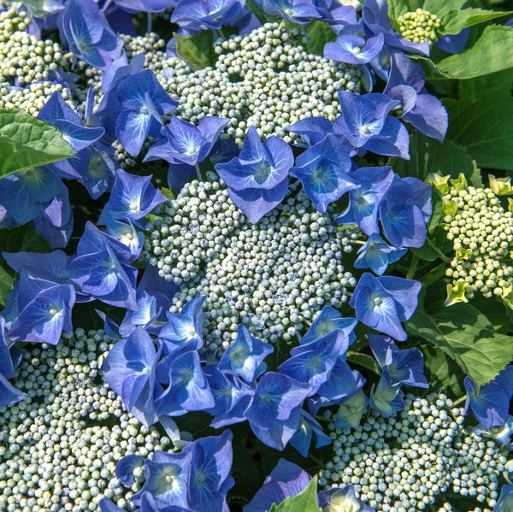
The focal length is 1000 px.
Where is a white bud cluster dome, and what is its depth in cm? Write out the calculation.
Position in the image: (250, 262)
Opposite edges: (145, 240), (354, 285)
Apparent span = √((354 - 145)² + (285 - 240)²) = 214 px
Real span ≈ 10.1 cm
Depth = focal length · real span / apparent span = 1000 · 10.1 / 214 = 47.2 cm
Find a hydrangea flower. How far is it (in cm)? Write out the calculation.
Position in the image: (134, 373)
Opposite edges: (132, 332), (141, 422)
Apparent span = √((141 - 132)² + (422 - 332)²) = 90 px
Real span ≈ 4.2 cm
Depth = focal length · real span / apparent span = 1000 · 4.2 / 90 = 46.7 cm
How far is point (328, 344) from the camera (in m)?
0.453
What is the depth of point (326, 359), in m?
0.455
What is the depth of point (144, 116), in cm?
48.7
